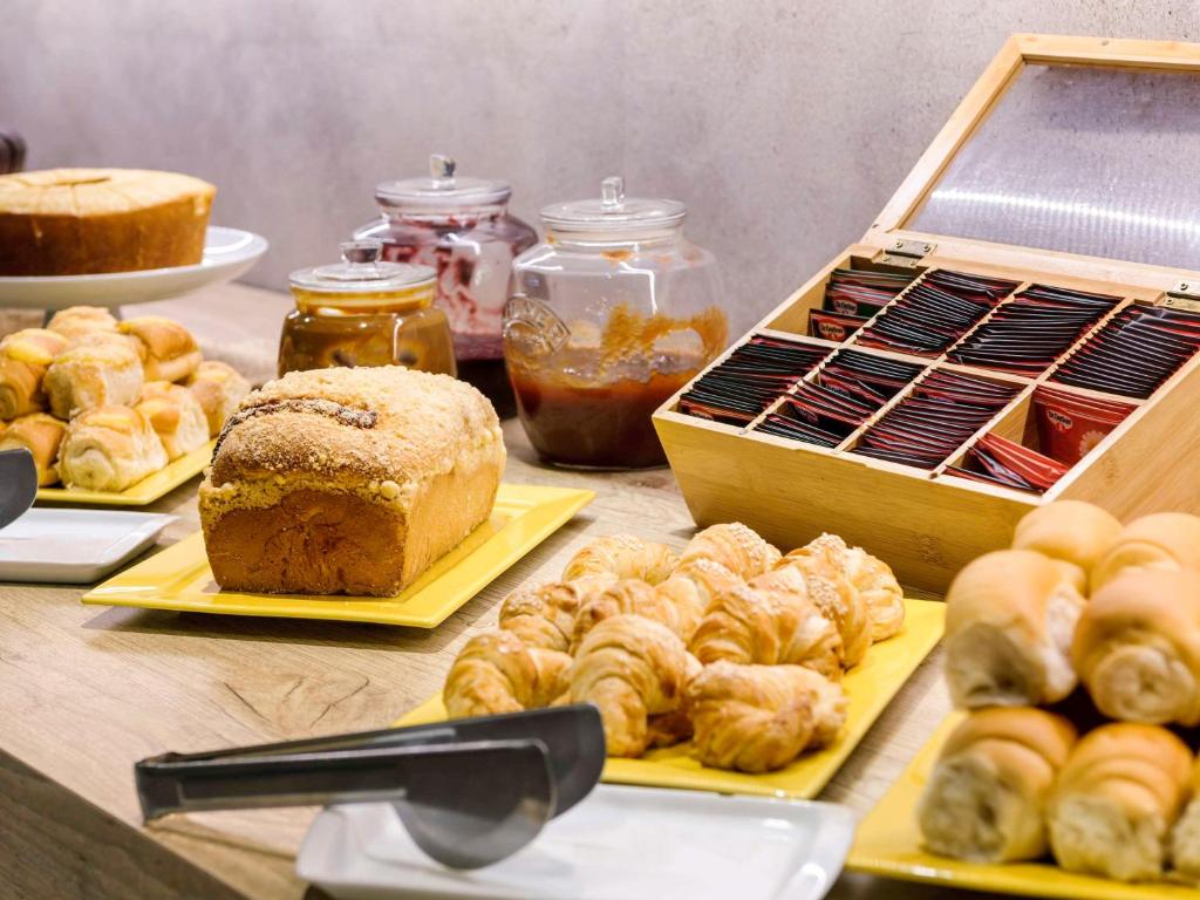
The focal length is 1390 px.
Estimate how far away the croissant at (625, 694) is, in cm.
90.3
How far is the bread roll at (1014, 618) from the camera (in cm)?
75.5
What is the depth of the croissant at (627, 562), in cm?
113.5
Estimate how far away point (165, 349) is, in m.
1.701
